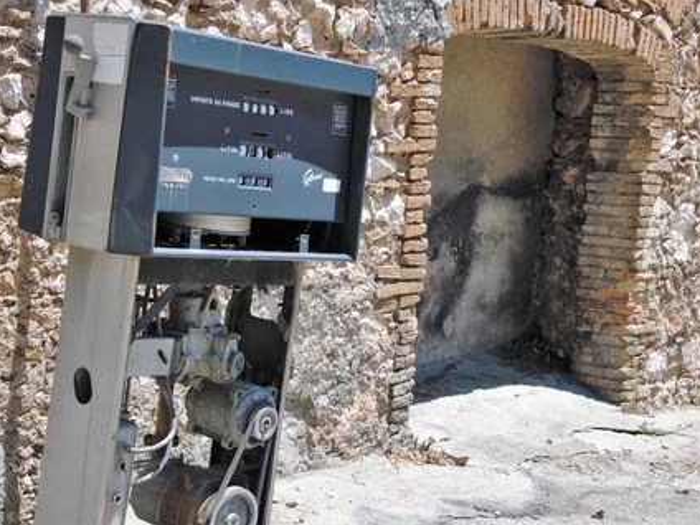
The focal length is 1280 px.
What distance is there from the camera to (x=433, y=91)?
20.6ft

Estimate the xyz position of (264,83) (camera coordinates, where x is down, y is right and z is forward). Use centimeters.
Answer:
(-51, -24, 365)

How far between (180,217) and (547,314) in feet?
17.4

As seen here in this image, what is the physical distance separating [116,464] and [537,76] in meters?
5.37

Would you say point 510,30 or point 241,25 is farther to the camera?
point 510,30

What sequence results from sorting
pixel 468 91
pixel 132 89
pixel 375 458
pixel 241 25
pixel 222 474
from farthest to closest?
pixel 468 91, pixel 375 458, pixel 241 25, pixel 222 474, pixel 132 89

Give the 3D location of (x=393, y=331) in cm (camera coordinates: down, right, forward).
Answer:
(34, 22, 631)

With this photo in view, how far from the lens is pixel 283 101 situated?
372 cm

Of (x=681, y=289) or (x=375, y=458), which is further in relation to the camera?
(x=681, y=289)

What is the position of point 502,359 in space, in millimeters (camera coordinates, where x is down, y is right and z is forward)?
(629, 994, 8367)

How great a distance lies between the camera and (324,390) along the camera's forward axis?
5.96 m

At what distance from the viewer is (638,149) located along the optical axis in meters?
8.02

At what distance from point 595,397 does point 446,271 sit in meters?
1.27

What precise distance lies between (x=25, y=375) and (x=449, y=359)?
3.86 m

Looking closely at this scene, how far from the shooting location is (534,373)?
8265 mm

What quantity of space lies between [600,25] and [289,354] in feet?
13.4

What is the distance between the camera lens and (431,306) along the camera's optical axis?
783 centimetres

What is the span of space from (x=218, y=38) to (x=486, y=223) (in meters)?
4.87

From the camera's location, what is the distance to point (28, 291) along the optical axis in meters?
4.62

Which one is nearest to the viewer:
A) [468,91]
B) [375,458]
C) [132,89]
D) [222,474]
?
[132,89]

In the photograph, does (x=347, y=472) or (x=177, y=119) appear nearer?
(x=177, y=119)

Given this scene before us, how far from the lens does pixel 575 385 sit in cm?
824

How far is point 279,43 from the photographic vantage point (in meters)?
5.54
